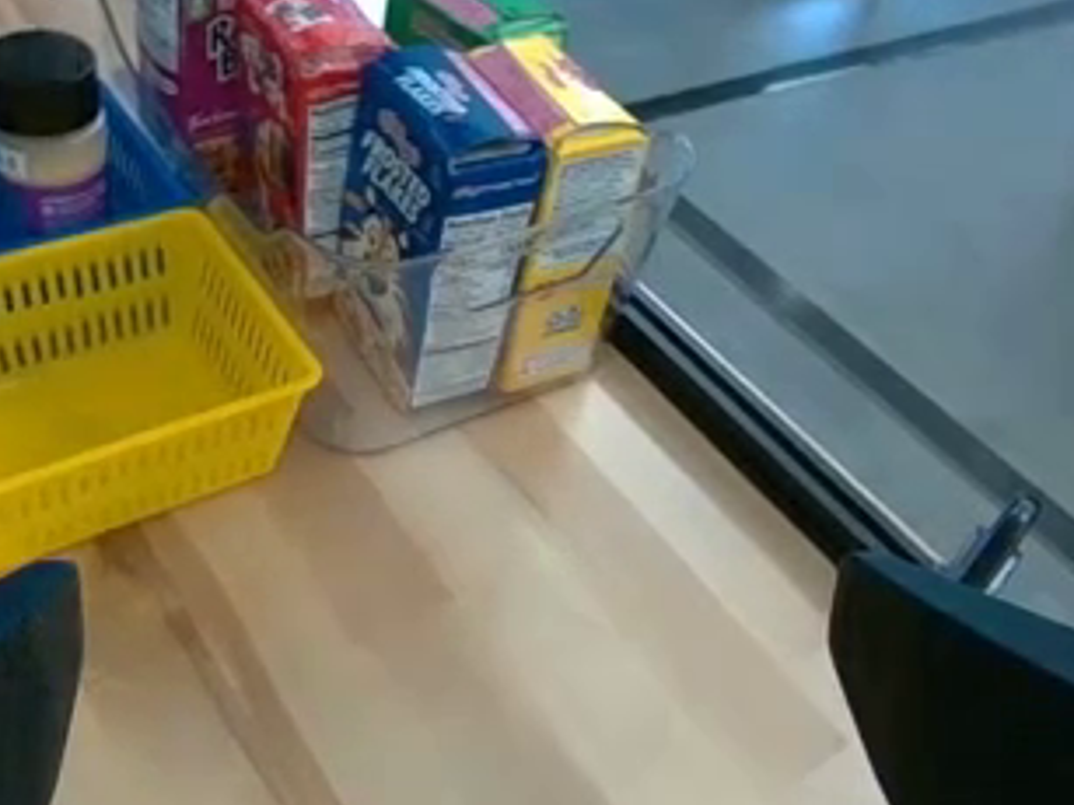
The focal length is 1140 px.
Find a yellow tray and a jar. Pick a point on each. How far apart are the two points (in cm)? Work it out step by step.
Yellow tray: at (78, 376), depth ≈ 46.8 cm
Jar: at (40, 64), depth ≈ 42.4 cm
Offset across the image ≈ 11.4 cm
Depth offset = 46.8 − 42.4 = 4.4 cm
Straight-line distance = √(offset across the image² + depth offset²) = √(11.4² + 4.4²) = 12.2 cm
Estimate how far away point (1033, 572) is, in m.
1.578
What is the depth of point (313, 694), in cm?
38.1
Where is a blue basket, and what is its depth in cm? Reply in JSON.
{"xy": [148, 187], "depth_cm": 49.0}
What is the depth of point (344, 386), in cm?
47.9
